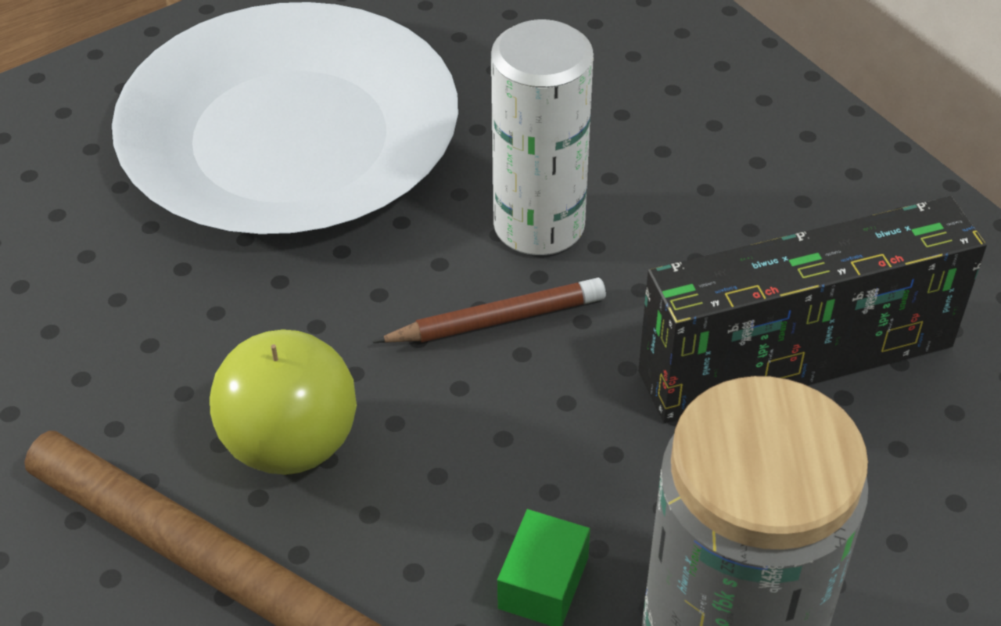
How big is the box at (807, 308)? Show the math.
True size: about 17.8 cm
Endpoints: (640, 350), (979, 265)
Size in the image = sqrt((979 - 640)^2 + (350 - 265)^2) = 349 px
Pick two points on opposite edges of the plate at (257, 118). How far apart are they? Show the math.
True size: about 20.7 cm
Endpoints: (112, 125), (456, 110)
Size in the image = sqrt((456 - 112)^2 + (125 - 110)^2) = 344 px
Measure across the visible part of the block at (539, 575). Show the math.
True size: about 4.9 cm
Endpoints: (524, 617), (561, 519)
Size in the image = sqrt((561 - 524)^2 + (617 - 519)^2) = 105 px
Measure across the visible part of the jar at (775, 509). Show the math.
True size: about 8.0 cm
Endpoints: (658, 495), (861, 520)
Size in the image = sqrt((861 - 658)^2 + (520 - 495)^2) = 205 px
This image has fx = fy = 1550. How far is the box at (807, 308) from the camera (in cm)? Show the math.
Distance from the camera = focal length * true size / size in the image = 1550 * 17.8 / 349 = 79.1 cm
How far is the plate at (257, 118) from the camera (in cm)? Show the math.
Distance from the camera = focal length * true size / size in the image = 1550 * 20.7 / 344 = 93.3 cm
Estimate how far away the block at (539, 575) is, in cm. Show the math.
Distance from the camera = focal length * true size / size in the image = 1550 * 4.9 / 105 = 72.3 cm
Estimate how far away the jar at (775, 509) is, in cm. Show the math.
Distance from the camera = focal length * true size / size in the image = 1550 * 8.0 / 205 = 60.5 cm
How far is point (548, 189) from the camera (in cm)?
84.6
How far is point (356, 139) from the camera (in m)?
0.950
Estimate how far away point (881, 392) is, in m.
0.823
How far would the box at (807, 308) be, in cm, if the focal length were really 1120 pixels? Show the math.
Distance from the camera = focal length * true size / size in the image = 1120 * 17.8 / 349 = 57.1 cm
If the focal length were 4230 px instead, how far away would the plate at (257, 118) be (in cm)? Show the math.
Distance from the camera = focal length * true size / size in the image = 4230 * 20.7 / 344 = 254.5 cm
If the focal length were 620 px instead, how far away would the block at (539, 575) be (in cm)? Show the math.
Distance from the camera = focal length * true size / size in the image = 620 * 4.9 / 105 = 28.9 cm
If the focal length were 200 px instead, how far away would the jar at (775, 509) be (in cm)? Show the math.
Distance from the camera = focal length * true size / size in the image = 200 * 8.0 / 205 = 7.8 cm
